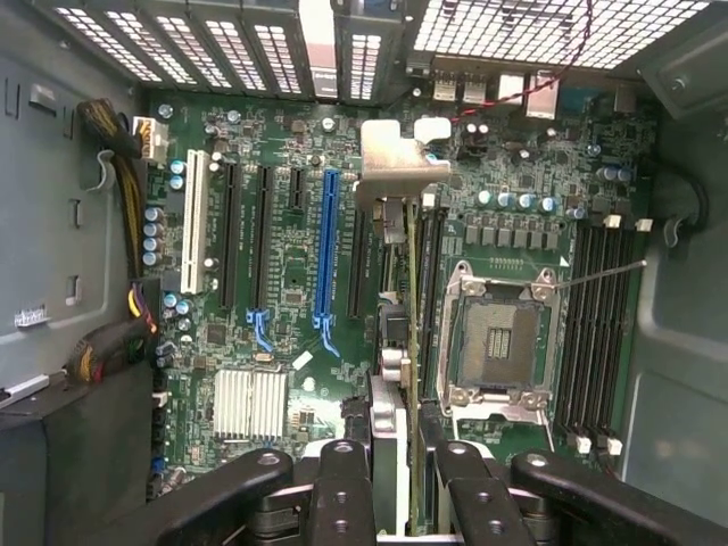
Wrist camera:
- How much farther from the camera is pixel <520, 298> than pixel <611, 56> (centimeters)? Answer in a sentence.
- The depth of pixel <520, 298> minus the depth of pixel <611, 56> comes out to 5.8cm.
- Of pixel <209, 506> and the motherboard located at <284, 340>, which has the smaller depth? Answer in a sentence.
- Looking at pixel <209, 506> and the motherboard located at <284, 340>, the camera sits closer to pixel <209, 506>.
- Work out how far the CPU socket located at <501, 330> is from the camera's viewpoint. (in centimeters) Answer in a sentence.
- Judging by eye, the CPU socket located at <501, 330> is 29.1cm from the camera.
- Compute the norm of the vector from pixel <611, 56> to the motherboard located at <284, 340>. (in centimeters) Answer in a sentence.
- The straight-line distance between pixel <611, 56> and the motherboard located at <284, 340> is 24.5cm.
